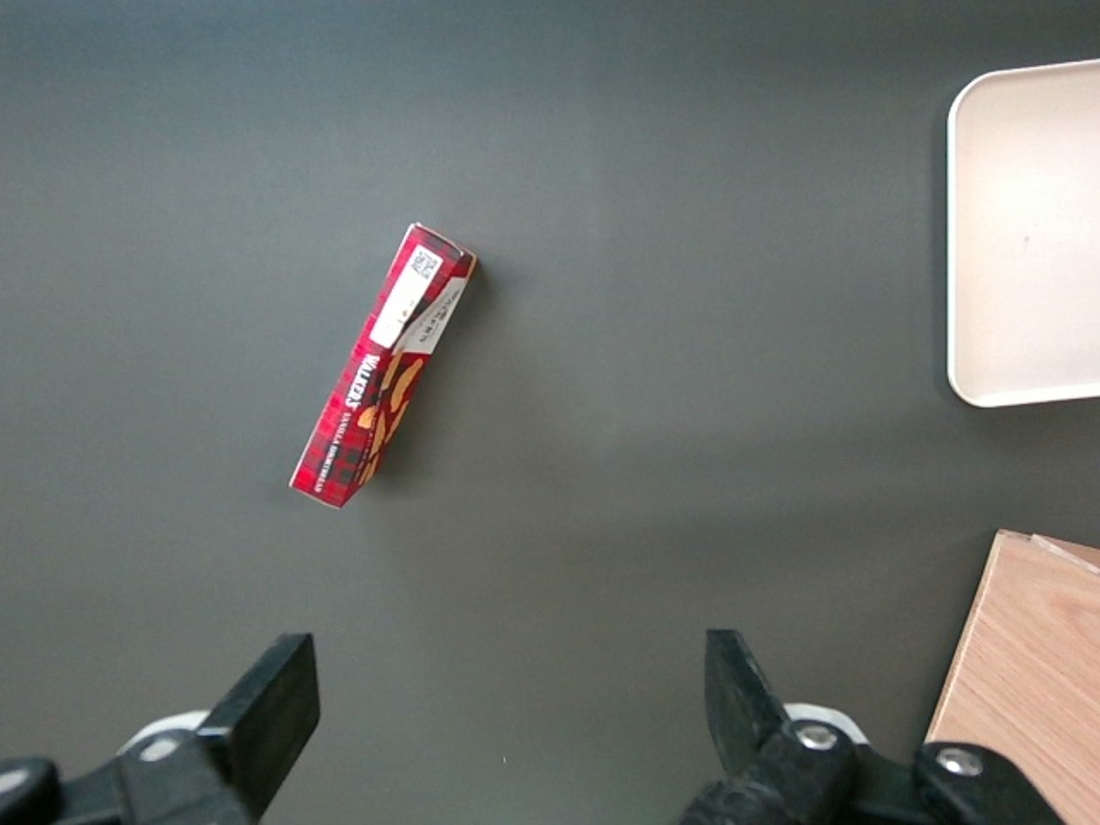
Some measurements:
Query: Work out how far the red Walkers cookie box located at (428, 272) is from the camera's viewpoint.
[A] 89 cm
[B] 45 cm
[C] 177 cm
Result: B
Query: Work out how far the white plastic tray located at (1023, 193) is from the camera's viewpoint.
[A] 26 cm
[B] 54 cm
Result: B
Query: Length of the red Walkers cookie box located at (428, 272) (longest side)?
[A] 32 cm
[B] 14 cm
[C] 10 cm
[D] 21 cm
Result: D
